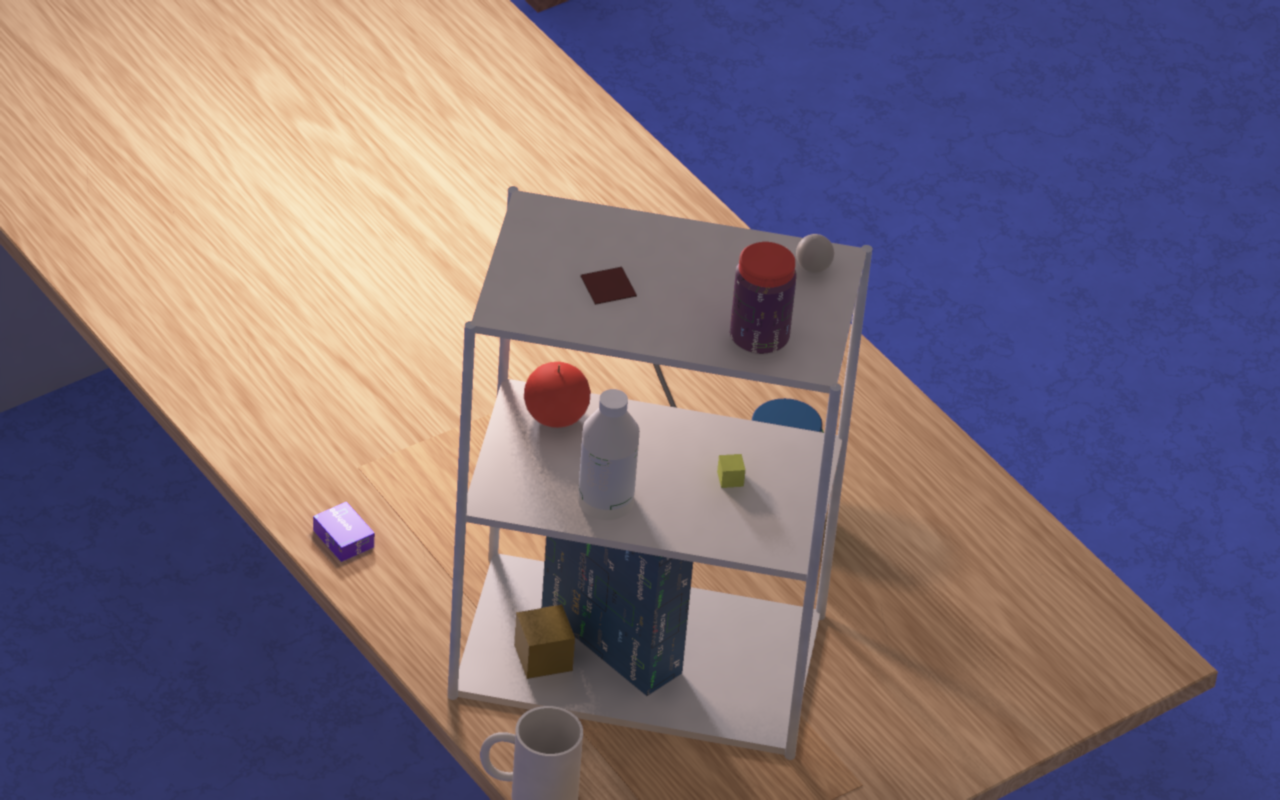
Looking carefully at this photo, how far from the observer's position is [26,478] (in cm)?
621.2

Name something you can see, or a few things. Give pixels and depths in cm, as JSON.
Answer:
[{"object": "tile", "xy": [608, 285], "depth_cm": 461.3}, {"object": "mug", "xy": [541, 755], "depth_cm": 474.6}]

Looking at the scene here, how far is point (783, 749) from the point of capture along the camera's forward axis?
16.081 ft

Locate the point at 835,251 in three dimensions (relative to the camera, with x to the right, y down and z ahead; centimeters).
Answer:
(20.4, -15.5, 467.7)

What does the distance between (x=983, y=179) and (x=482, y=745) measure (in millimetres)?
2239

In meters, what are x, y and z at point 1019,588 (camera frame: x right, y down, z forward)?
(0.434, 0.216, 5.118)

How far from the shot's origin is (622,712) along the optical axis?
4924mm

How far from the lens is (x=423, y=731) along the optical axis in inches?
232.79

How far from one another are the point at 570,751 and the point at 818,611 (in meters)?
0.43

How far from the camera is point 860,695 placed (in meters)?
4.98

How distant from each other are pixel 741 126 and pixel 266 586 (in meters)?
1.22

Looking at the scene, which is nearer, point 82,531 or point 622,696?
point 622,696

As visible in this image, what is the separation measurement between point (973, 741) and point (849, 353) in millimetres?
478

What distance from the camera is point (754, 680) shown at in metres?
4.97

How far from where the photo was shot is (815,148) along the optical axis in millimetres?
6834

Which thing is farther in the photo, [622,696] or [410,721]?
[410,721]

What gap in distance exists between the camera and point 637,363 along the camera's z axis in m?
5.35
